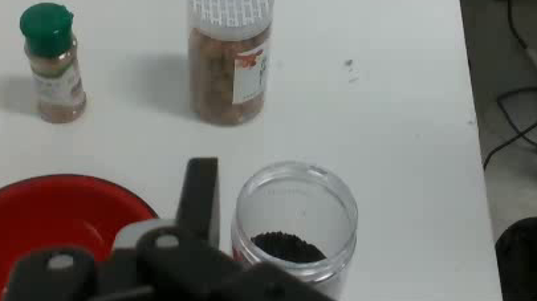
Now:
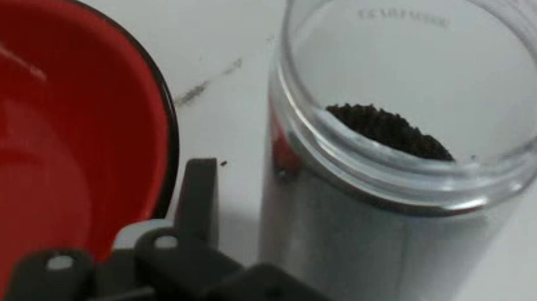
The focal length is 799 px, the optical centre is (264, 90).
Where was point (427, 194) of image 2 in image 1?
[303, 275]
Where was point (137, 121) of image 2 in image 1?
hidden
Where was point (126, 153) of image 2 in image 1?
hidden
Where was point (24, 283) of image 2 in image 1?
on the gripper
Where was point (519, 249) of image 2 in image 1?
out of view
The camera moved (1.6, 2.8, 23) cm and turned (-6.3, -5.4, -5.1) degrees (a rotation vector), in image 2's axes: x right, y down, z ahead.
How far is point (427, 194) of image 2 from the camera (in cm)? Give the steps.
In image 1: (303, 275)
Lens distortion: small
Corrected for the turn = (303, 275) rotated by (6.3, 5.4, 5.1) degrees = (365, 192)
Disparity in x = 365 - 427 = -62 px
Pixels from centre = 365 - 264 = 101 px
Depth = (focal length × move right - pixels from centre × move ahead) / disparity = (799 × 1.6 - 101 × 23) / (-62) = (1278.4 - 2323) / (-62) = -1044.6 / (-62) = 16.8 cm
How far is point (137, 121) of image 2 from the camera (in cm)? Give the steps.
In image 1: hidden, so can't triangulate
Depth by eye ≈ 30.4 cm
